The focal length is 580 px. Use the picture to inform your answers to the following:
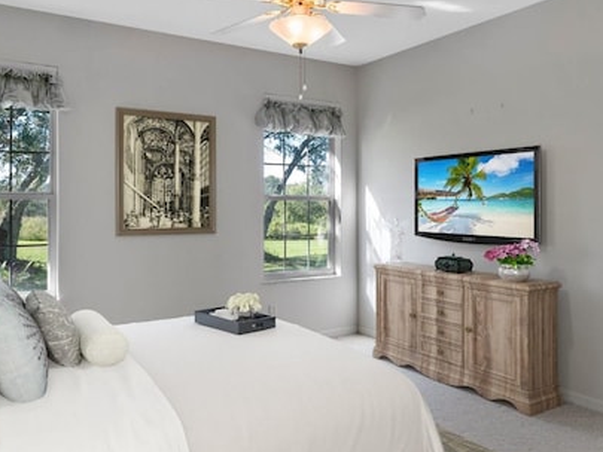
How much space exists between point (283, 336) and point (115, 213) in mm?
2328

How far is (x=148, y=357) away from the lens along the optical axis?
2.49 metres

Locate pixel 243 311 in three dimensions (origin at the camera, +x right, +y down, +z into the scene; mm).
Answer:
(-304, 451, 3082)

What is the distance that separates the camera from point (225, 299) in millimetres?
5073

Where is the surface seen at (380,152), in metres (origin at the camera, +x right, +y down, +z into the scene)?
(0.77, -0.72, 5.57)

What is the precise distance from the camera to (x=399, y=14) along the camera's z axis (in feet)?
9.06

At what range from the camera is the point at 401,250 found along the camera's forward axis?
537 centimetres

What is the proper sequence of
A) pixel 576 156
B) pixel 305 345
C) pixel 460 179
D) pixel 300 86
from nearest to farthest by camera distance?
pixel 305 345 < pixel 576 156 < pixel 460 179 < pixel 300 86

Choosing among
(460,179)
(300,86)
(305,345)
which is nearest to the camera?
(305,345)

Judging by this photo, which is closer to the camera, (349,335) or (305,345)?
(305,345)

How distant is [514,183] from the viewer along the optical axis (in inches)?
164

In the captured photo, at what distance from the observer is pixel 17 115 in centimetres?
430

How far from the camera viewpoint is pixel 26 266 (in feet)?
14.4

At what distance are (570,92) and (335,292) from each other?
2923 mm

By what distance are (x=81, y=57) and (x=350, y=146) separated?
2.63 m

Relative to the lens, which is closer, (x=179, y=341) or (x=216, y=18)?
(x=179, y=341)

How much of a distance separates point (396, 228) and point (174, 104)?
7.50 feet

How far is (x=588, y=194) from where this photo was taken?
3721mm

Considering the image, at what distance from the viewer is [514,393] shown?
12.3ft

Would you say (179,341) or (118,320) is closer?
(179,341)

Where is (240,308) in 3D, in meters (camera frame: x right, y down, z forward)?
(-0.32, 0.43, 3.08)

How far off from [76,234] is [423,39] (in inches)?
128

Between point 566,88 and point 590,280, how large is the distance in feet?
4.28
